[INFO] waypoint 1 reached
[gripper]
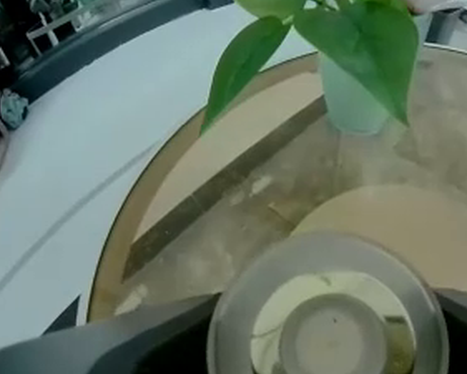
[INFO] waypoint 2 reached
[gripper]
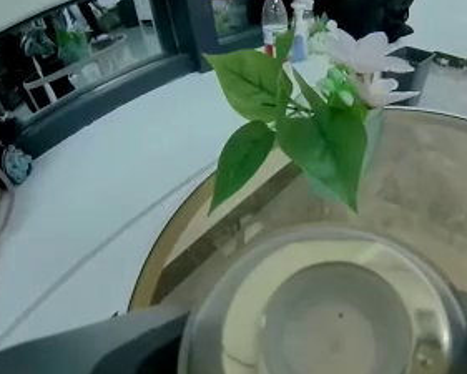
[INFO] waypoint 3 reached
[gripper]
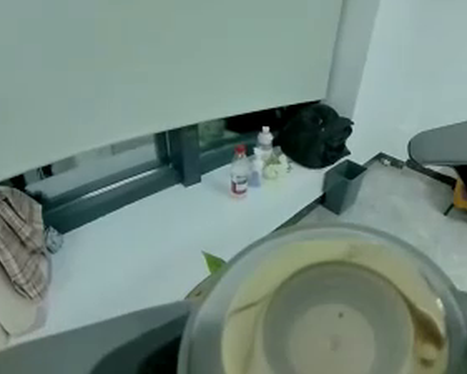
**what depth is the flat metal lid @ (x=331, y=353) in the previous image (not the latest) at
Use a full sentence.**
In camera coordinates, the flat metal lid @ (x=331, y=353) in the previous image (not the latest) has a depth of 6.3 cm.

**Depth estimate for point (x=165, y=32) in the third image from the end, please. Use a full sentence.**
The distance between the lens and point (x=165, y=32) in the third image from the end is 59.4 cm.

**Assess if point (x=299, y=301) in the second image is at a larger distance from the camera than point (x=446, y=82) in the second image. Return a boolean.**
false

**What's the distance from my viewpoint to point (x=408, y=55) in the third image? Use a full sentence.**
The z-distance from the camera to point (x=408, y=55) in the third image is 155.8 cm.

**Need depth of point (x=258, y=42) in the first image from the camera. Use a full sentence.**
Point (x=258, y=42) in the first image has a depth from the camera of 13.0 cm.

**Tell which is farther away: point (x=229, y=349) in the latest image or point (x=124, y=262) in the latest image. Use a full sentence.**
Of point (x=229, y=349) in the latest image and point (x=124, y=262) in the latest image, the one sitting further away is point (x=124, y=262) in the latest image.

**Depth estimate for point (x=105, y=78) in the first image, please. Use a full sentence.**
Point (x=105, y=78) in the first image has a depth from the camera of 52.0 cm.

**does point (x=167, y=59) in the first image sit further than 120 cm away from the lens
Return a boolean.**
false

